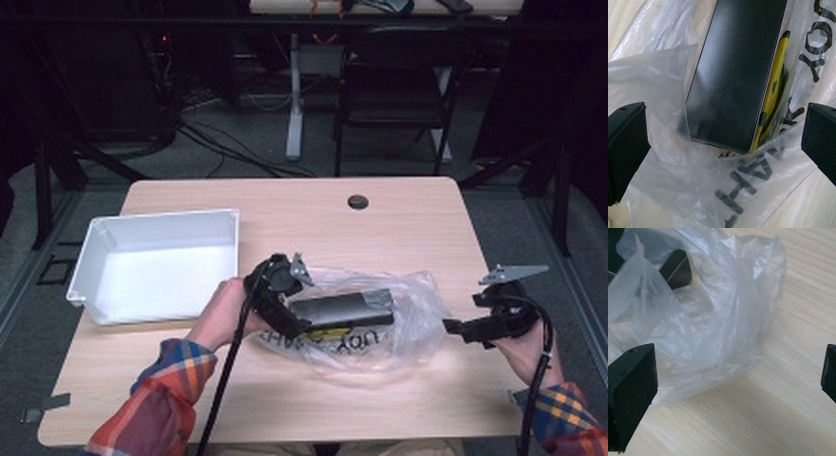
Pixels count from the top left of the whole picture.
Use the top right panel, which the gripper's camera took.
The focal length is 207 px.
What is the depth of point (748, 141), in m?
0.143
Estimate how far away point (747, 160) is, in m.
0.179
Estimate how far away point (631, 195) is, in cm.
19.6
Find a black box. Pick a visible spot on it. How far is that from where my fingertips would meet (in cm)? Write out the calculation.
Where the fingertips would meet: at (728, 127), depth ≈ 11.4 cm
Black box: at (737, 71), depth ≈ 15.2 cm
Ahead = object depth - fingertip depth = 15.2 - 11.4 = 3.8 cm
Right of the fingertips ≈ 1.0 cm
Down from the fingertips ≈ -3.9 cm
Distance = √(ahead² + right² + down²) = √(3.8² + 1.0² + (-3.9)²) = 5.5 cm
